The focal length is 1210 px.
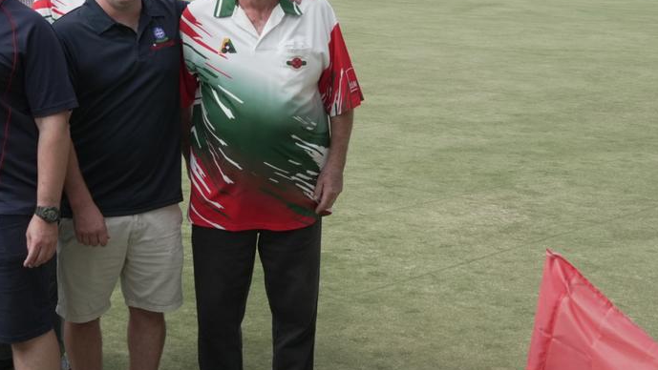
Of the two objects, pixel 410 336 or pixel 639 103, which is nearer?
pixel 410 336

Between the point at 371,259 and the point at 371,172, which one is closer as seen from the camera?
the point at 371,259

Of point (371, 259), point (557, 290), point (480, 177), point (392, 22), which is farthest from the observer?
point (392, 22)

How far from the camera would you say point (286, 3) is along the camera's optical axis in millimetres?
4252

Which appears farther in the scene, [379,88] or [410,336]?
[379,88]

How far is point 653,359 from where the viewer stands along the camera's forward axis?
3.30 m

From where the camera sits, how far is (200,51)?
4250 mm

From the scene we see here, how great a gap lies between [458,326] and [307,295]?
1.52 metres

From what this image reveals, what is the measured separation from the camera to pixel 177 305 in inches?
174

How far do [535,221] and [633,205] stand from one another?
0.89 m

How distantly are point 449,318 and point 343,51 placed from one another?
199cm

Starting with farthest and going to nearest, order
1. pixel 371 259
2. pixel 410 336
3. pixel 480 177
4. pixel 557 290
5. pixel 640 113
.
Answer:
pixel 640 113
pixel 480 177
pixel 371 259
pixel 410 336
pixel 557 290

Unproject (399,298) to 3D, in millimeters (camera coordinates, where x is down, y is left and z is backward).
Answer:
(583, -361, -6192)

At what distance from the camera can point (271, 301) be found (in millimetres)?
4529

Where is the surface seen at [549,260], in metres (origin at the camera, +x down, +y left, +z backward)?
(0.22, -0.63, -3.47)

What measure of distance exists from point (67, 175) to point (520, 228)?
402 cm

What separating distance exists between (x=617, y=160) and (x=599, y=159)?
0.14 metres

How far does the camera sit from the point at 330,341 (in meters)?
5.57

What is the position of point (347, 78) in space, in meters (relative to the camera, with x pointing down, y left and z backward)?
(-0.38, -0.06, -4.32)

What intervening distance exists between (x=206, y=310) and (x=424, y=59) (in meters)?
10.8

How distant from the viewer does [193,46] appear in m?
4.25

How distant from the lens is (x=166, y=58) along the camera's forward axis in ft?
13.8

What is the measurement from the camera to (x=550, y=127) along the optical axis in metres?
10.8
